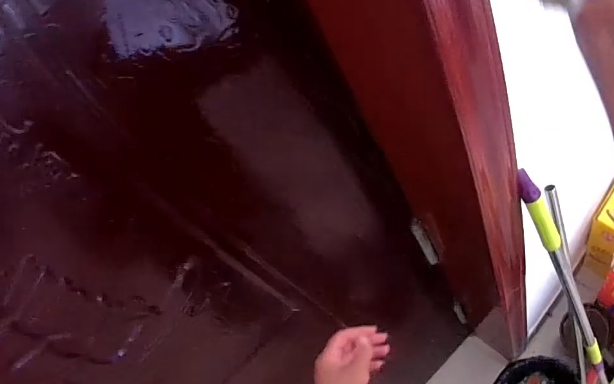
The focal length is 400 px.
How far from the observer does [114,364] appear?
0.482 meters

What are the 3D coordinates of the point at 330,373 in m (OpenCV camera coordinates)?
(0.020, 0.207, 0.419)

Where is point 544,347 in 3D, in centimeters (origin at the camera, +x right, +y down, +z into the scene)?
(80.7, 57.4, 113.9)

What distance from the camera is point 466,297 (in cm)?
107.8

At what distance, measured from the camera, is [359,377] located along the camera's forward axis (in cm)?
41.5

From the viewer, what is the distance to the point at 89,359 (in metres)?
0.452

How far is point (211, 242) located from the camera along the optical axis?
51.0 centimetres

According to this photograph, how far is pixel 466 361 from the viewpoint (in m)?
1.309

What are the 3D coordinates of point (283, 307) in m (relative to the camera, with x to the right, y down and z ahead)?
(-0.042, 0.190, 0.636)

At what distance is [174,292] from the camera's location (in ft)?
1.631

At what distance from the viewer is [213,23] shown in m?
0.372

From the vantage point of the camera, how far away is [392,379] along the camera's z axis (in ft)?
3.795
